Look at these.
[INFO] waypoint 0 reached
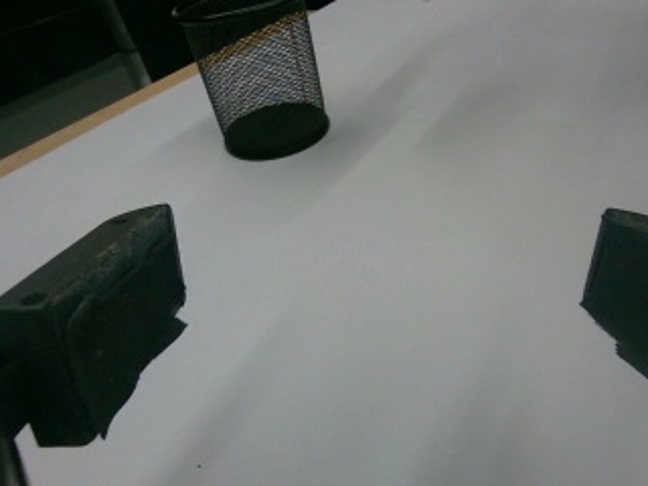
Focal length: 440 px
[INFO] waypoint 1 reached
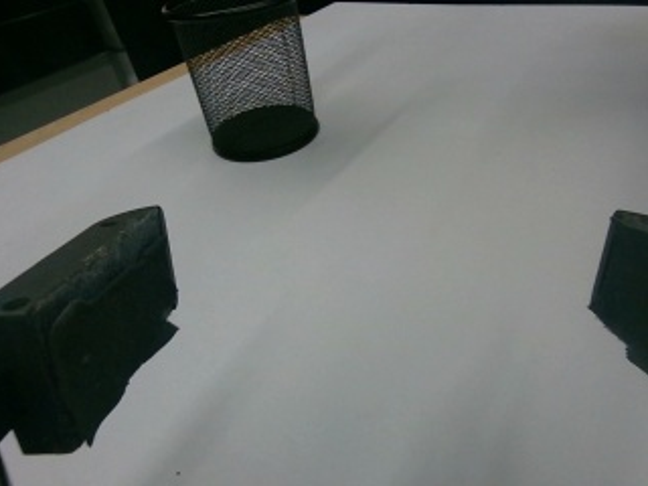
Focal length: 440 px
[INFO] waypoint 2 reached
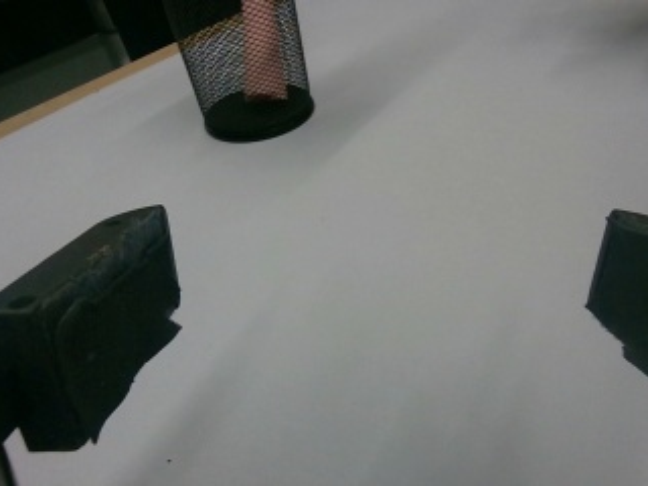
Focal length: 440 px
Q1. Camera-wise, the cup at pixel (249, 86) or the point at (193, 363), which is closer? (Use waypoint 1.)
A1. point at (193, 363)

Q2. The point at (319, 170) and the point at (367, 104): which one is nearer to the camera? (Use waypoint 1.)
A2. point at (319, 170)

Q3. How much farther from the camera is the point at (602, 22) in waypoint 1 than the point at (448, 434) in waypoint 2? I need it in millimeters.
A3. 321

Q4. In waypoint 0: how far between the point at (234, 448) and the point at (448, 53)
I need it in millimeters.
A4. 400

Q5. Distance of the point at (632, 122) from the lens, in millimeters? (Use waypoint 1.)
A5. 288

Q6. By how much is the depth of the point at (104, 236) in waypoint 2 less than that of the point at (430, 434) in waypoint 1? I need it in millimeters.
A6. 70

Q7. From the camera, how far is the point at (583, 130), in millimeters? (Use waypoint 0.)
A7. 277

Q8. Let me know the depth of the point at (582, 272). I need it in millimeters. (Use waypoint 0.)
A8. 189

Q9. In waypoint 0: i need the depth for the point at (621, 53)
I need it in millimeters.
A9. 360

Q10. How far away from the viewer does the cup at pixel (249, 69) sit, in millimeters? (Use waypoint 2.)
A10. 289

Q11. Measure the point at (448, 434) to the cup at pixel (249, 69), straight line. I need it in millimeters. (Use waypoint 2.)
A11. 247

